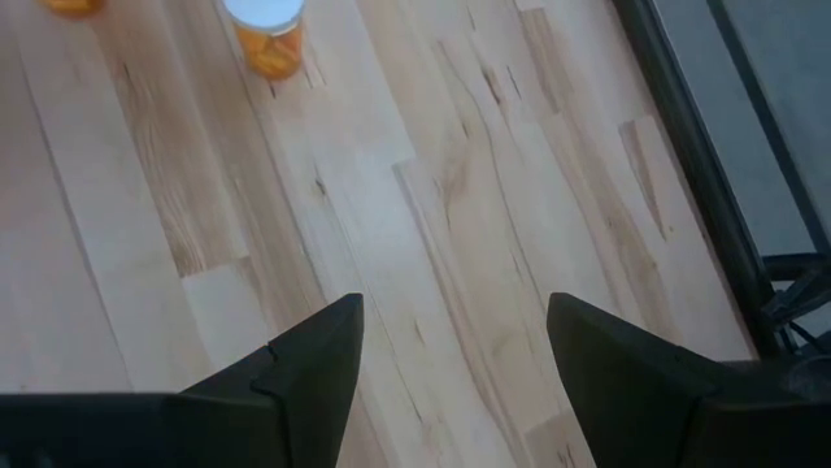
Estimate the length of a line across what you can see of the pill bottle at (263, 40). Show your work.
Real size ≈ 3.7 cm
Opposite edges: (238, 40), (300, 40)
Size in pixels = 300 − 238 = 62 px
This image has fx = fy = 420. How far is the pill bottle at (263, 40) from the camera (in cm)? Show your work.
Depth = focal length × real size / size in pixels = 420 × 3.7 / 62 = 25.1 cm
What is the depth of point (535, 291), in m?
0.32
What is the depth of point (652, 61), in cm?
36.1
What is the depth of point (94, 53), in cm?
26.8
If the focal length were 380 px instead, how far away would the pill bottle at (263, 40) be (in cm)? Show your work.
Depth = focal length × real size / size in pixels = 380 × 3.7 / 62 = 22.7 cm
